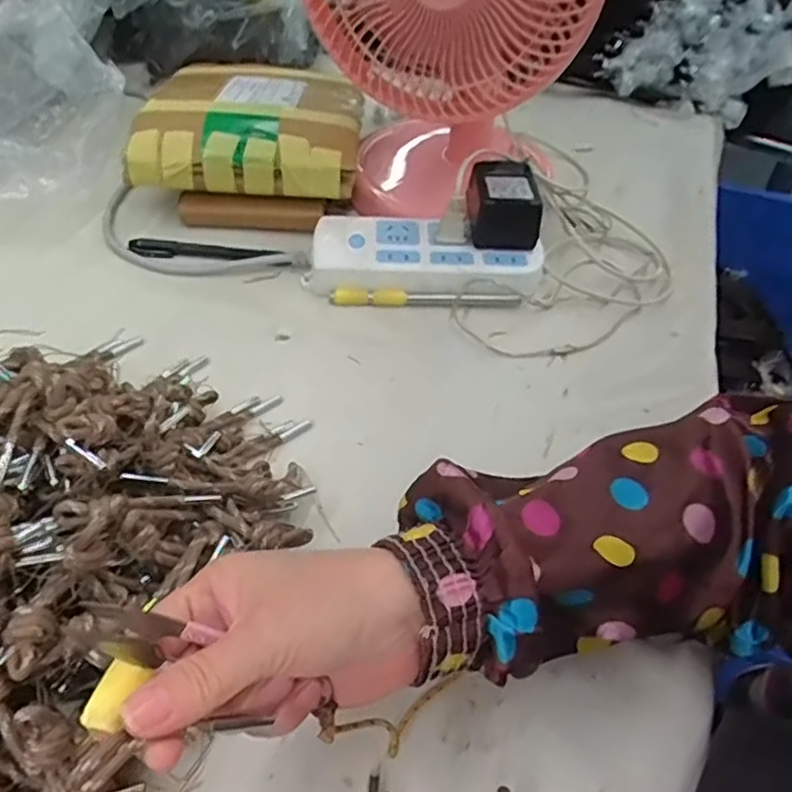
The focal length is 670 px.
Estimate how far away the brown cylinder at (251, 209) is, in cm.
57.4
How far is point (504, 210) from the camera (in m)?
0.521
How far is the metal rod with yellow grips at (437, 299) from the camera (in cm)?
52.3
